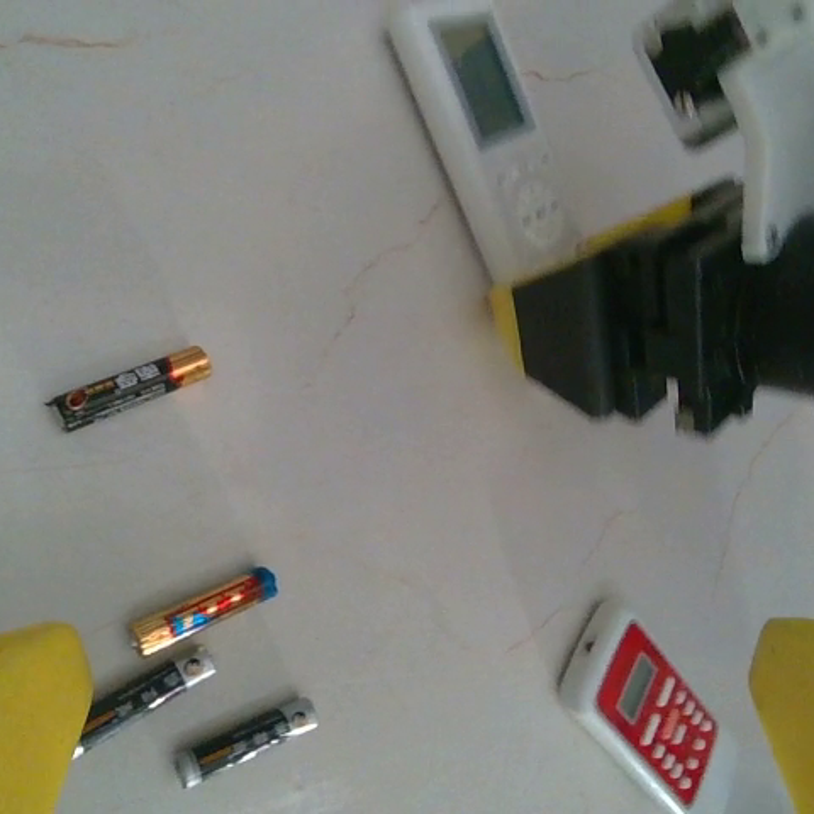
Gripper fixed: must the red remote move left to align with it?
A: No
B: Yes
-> B
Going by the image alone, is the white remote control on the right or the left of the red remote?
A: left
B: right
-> A
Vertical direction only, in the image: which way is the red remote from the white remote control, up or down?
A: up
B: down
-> B
